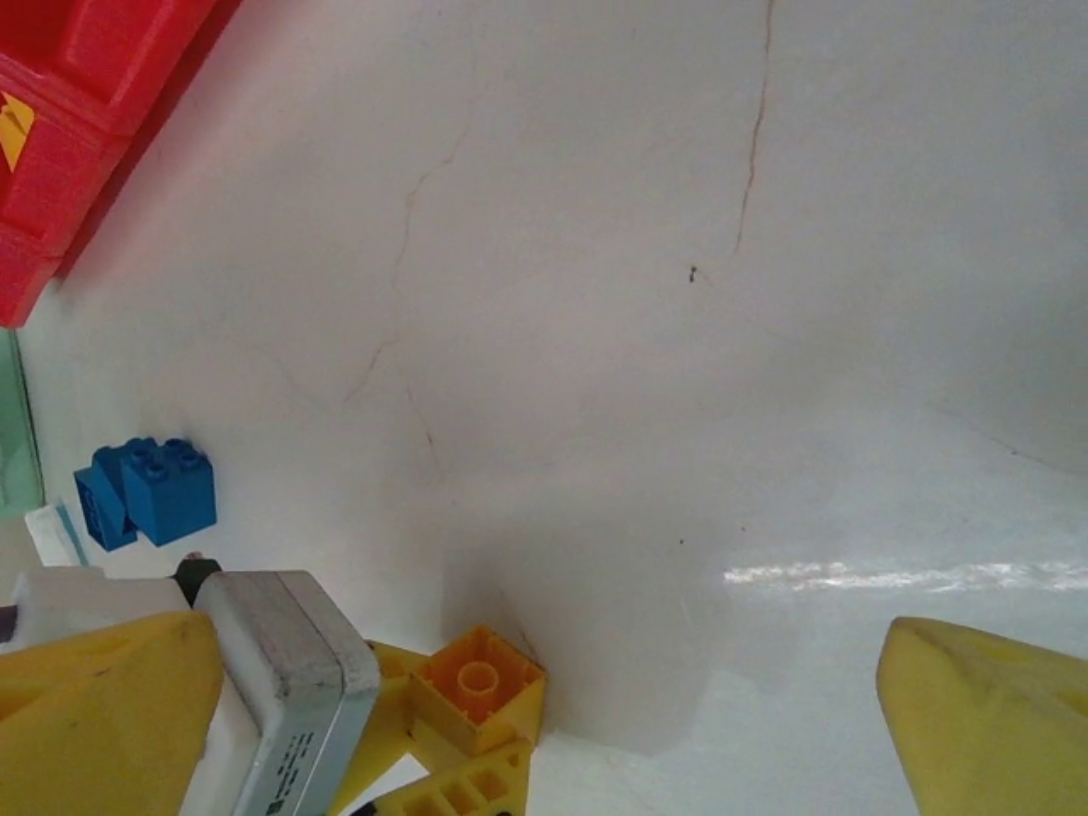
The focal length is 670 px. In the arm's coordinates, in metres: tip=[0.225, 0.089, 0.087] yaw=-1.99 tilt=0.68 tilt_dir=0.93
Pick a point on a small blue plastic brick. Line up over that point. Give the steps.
Small blue plastic brick: at (167, 476)
Spot straight below the gripper: (758, 471)
Error right in the image ≈ -0.282 m
Error up in the image ≈ -0.077 m
Image right, in the arm's axes = (cos(yaw), sin(yaw)) = (cos(-1.99), sin(-1.99)) = (-0.407, -0.913)
Image up, in the arm's axes = (-sin(yaw), cos(yaw)) = (0.913, -0.407)
Move = error right × image right + error up × image up = -0.282 × (-0.407, -0.913) + (-0.077) × (0.913, -0.407) = (0.044, 0.289) m
Target = tip + move = (0.225, 0.089) + (0.044, 0.289) = (0.269, 0.378) m
Length of the move = √(0.044² + 0.289²) = 0.292 m
Lined up to begin with (within 0.02 m)? 0.292 ≥ 0.02, so no
